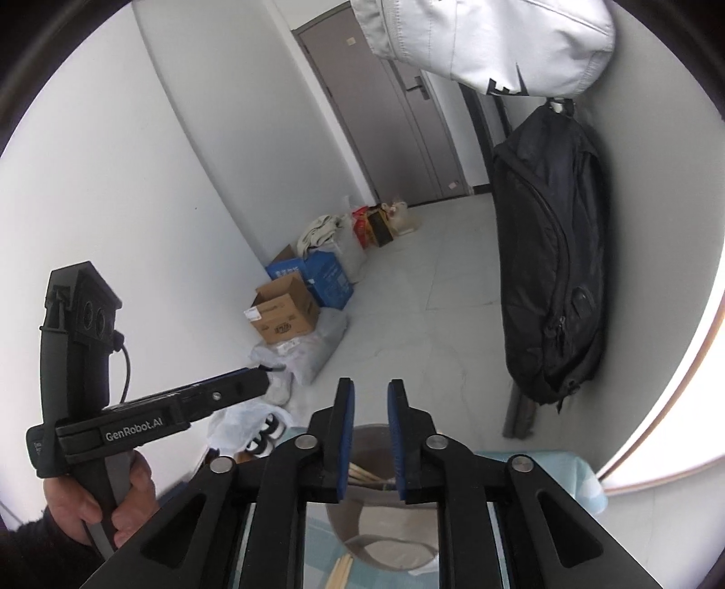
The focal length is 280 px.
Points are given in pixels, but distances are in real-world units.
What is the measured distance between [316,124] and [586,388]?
91.37 inches

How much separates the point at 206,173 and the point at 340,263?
0.862m

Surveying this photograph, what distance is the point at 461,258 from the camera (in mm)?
1436

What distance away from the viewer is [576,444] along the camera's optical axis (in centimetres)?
44.7

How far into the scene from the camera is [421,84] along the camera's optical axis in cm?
156.1

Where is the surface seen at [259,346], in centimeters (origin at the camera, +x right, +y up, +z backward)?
(-52.1, -14.7, -123.4)

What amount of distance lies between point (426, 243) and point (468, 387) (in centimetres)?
109.8

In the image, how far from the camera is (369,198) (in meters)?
2.391

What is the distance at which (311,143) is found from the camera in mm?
1751

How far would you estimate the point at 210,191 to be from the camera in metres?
1.058

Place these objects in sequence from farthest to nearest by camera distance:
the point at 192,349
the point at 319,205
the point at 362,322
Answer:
the point at 319,205 → the point at 362,322 → the point at 192,349

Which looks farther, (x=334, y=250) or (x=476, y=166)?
(x=476, y=166)

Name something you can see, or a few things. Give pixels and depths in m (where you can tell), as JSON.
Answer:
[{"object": "black backpack", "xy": [550, 253], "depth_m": 0.235}, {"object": "round grey container", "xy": [367, 512], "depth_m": 0.239}, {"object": "white bag", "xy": [490, 41]}, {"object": "pale blue checked cloth", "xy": [559, 466], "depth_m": 0.241}, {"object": "grey door", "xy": [385, 113], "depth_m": 1.829}]

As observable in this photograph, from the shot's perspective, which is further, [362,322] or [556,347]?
[362,322]

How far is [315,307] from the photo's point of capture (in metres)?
1.283

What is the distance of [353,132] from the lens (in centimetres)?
202.6

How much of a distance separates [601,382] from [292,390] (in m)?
1.117

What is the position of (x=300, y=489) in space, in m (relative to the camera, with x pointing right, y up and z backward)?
(-0.018, -0.044, -0.059)
